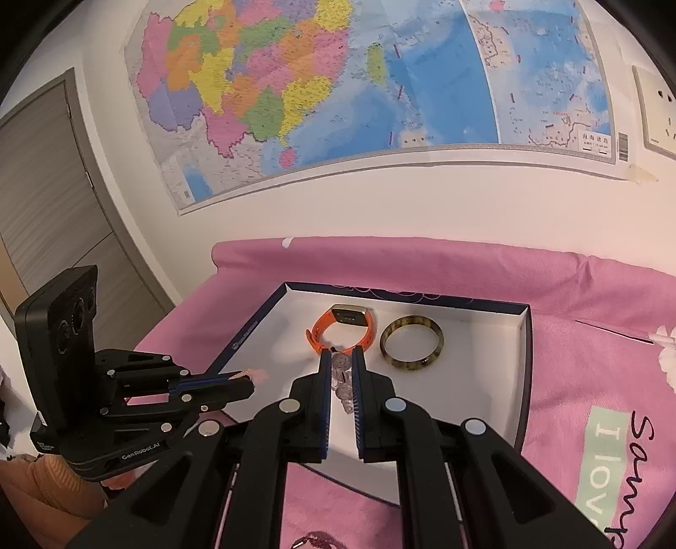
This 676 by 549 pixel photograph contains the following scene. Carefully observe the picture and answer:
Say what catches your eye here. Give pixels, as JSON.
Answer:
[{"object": "clear-beaded bracelet", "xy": [343, 382]}]

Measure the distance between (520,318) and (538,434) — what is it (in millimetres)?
110

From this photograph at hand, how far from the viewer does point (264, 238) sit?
47.4 cm

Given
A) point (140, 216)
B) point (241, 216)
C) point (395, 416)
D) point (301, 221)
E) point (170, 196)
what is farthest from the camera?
point (140, 216)

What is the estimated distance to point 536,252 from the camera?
8.72 inches

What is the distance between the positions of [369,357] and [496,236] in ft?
0.637

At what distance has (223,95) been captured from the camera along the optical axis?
0.296m

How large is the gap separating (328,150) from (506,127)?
214mm

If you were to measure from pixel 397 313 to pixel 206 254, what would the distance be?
65.2cm

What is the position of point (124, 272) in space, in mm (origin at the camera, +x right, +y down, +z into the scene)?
(-1147, -104, 1027)

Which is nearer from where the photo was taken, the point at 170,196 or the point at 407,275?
the point at 407,275

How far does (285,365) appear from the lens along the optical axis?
268 millimetres

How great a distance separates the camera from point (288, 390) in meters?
0.242

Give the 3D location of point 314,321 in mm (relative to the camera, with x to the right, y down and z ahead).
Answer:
(-30, 35, 309)

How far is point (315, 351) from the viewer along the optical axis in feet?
0.892

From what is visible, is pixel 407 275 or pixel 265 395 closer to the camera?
pixel 265 395

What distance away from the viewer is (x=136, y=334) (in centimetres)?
111.6

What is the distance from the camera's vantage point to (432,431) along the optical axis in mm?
64
